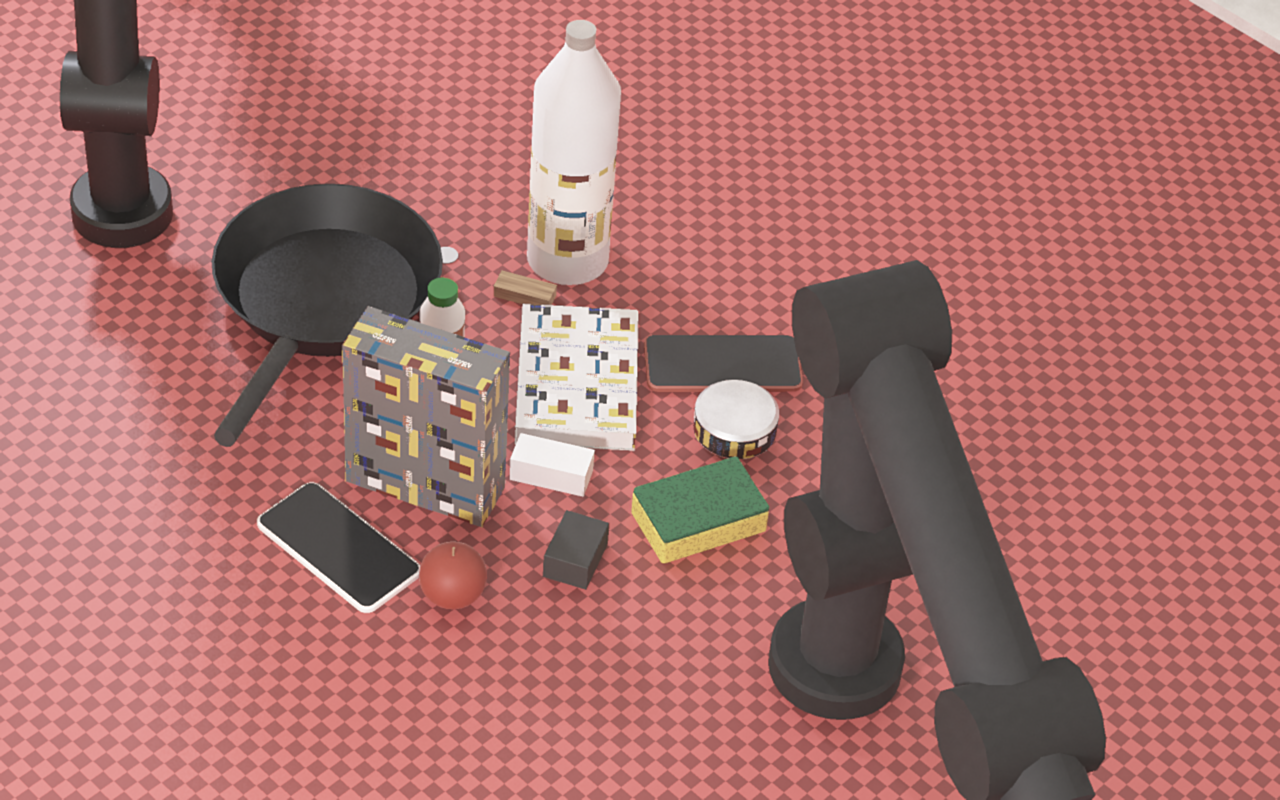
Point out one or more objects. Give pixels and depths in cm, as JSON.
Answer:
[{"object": "box", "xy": [575, 549], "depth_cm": 264.2}, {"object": "book", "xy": [578, 376], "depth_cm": 281.1}]

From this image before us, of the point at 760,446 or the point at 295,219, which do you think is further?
the point at 295,219

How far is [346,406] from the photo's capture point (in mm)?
2647

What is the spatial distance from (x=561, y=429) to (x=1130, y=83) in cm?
89.8

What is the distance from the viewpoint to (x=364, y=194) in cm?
295.8

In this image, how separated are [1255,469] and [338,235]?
99.4 centimetres

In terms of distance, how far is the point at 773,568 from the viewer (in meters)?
2.684

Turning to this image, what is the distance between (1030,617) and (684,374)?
44.6 centimetres

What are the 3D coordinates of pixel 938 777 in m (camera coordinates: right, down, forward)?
(0.273, 0.345, 2.524)

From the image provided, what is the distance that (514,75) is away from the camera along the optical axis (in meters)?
3.171

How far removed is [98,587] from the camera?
261.6 centimetres

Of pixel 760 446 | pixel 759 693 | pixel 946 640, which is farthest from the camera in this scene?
pixel 760 446

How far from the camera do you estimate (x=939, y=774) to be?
252.6cm

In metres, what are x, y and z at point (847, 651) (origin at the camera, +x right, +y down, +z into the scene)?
(0.190, 0.230, 2.526)

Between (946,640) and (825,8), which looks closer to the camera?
(946,640)

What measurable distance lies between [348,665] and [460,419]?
252 millimetres

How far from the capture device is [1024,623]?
7.302 ft

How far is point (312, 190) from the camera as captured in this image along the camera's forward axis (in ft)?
9.697
